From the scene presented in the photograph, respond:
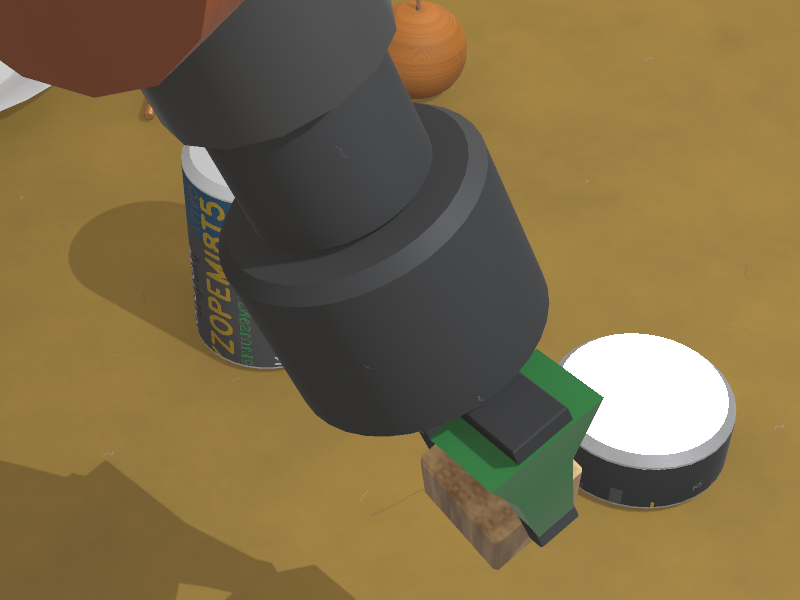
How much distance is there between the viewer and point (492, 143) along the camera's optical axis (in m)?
0.887

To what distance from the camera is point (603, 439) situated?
66.8cm

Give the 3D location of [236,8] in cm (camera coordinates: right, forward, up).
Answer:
(-3.7, 34.9, 6.7)

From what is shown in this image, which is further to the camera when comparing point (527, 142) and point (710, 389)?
point (527, 142)

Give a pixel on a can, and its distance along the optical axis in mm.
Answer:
(651, 420), 677 mm

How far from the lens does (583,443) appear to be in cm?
67.0

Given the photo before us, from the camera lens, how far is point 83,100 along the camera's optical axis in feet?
2.986

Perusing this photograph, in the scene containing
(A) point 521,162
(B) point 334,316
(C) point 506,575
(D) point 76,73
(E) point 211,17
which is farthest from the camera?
(A) point 521,162

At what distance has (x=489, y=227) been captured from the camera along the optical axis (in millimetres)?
414

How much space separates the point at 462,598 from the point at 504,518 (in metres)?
0.167

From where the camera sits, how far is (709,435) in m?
0.671

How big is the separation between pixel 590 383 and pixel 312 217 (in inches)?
12.63

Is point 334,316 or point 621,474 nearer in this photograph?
point 334,316

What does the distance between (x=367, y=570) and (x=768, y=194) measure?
34.7cm

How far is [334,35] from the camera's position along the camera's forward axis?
365 millimetres

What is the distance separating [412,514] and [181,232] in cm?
23.0

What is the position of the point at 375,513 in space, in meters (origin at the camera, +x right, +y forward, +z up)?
(-0.011, 0.679, -0.095)

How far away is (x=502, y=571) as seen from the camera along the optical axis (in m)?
0.657
